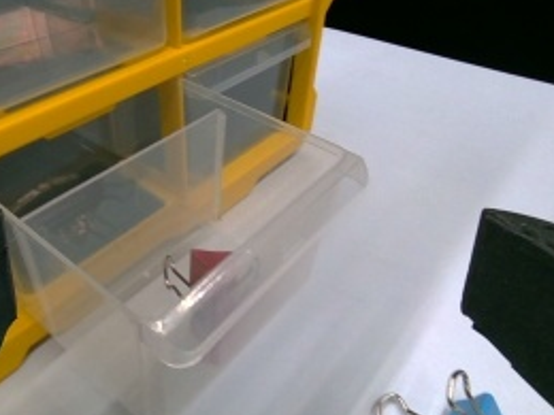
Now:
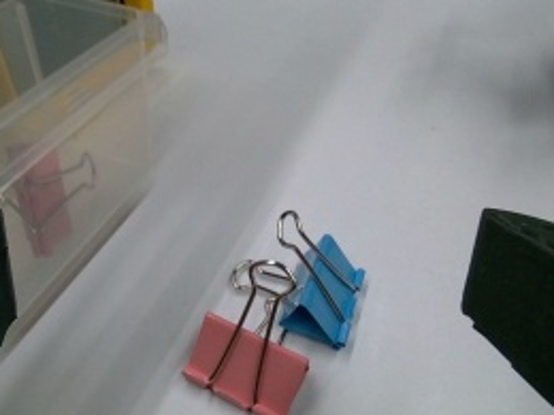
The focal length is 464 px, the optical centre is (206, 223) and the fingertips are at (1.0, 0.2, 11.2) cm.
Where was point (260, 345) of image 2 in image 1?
out of view
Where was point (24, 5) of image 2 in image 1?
[225, 114]
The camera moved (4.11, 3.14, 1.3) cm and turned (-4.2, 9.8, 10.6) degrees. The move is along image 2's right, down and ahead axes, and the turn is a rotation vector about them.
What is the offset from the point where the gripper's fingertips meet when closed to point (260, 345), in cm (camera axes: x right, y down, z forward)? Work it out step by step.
Match in image 1: out of view, so can't triangulate
Depth ≈ 16.8 cm
Right of the camera = (x − centre x) × depth / focal length = (260 − 206) × 16.8 / 464 = 2.0 cm
Down from the camera = (y − centre y) × depth / focal length = (345 − 223) × 16.8 / 464 = 4.4 cm
Offset = (right, down, depth) − fingertips = (2.0, 4.4, 16.8) − (1.0, 0.2, 11.2) = (1.0, 4.2, 5.6) cm
If I closed now, would that point be between the fingertips? no
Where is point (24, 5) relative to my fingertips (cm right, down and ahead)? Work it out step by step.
Match in image 1: (225, 114)
Lens distortion: small
Corrected for the turn = (225, 114) rotated by (4.2, -9.8, -10.6) degrees = (121, 82)
Shift in x = 121 − 24 = 97 px
Pixels from centre = 121 − 206 = -85 px
Depth = (focal length × move right − pixels from centre × move ahead) / shift = (464 × 4.11 − (-85) × 1.3) / 97 = (1907.04 − (-110.5)) / 97 = 2017.54 / 97 = 20.8 cm
Right of the camera ≈ -8.3 cm
Down from the camera ≈ -9.9 cm
Offset = (right, down, depth) − fingertips = (-8.3, -9.9, 20.8) − (1.0, 0.2, 11.2) = (-9.3, -10.1, 9.6) cm
If I closed now, would that point be between the fingertips? no
